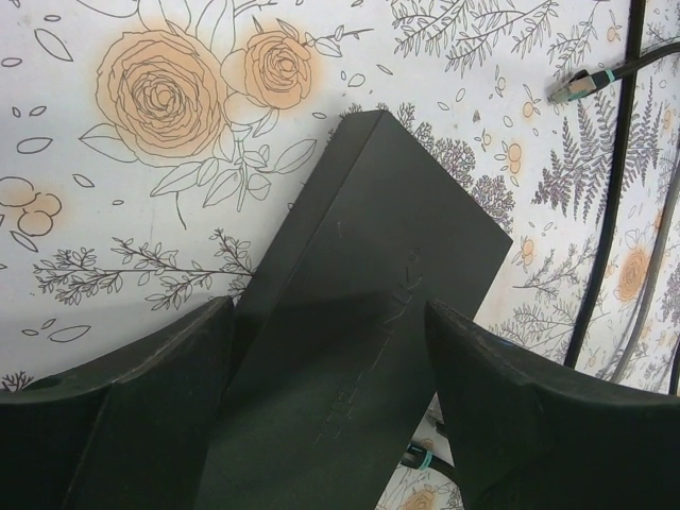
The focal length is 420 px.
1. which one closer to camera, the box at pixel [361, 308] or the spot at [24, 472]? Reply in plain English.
Pretty sure it's the spot at [24, 472].
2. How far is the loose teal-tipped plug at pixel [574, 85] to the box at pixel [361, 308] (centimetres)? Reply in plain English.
Somewhere around 18 cm.
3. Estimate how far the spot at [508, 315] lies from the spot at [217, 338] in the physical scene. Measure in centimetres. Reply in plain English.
Close to 19 cm.
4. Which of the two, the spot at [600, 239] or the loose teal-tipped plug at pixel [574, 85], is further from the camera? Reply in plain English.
It would be the spot at [600, 239].
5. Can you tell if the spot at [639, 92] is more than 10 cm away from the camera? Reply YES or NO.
YES.
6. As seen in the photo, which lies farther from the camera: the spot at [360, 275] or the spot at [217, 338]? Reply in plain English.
The spot at [360, 275] is the farther one.
